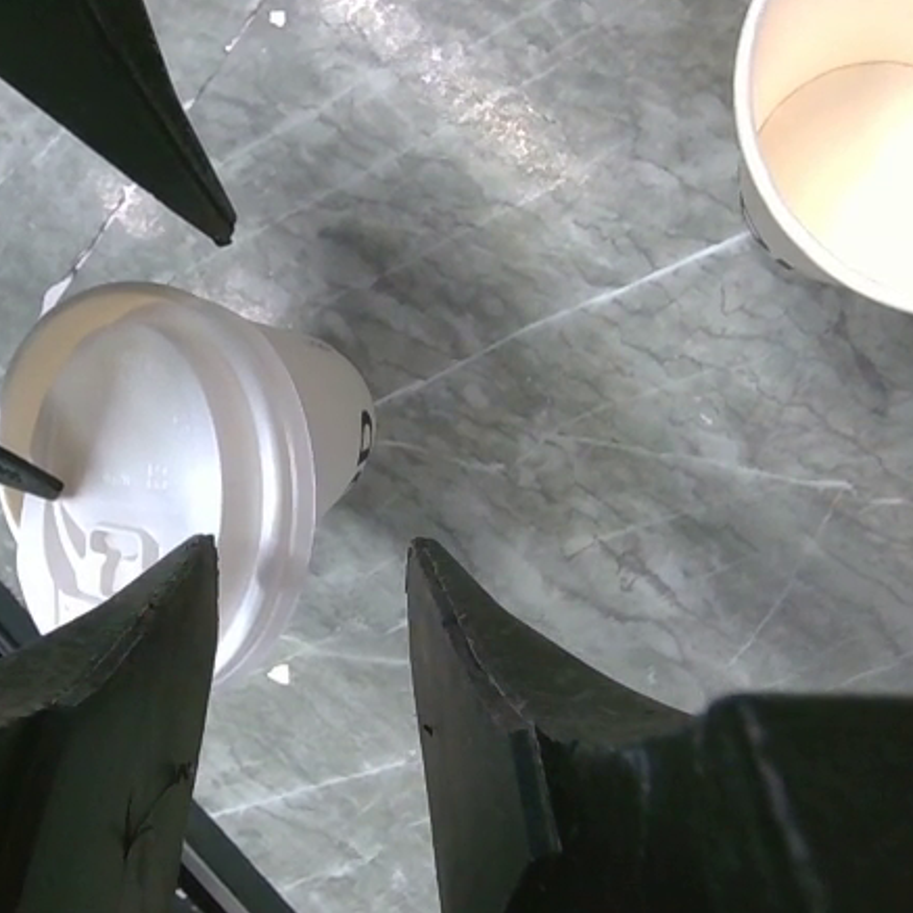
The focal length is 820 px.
Measured along the approach axis, the fingertips are short of the cup at (182,416) by 3.4cm.
Measured against the claw, the cup at (182,416) lies left.
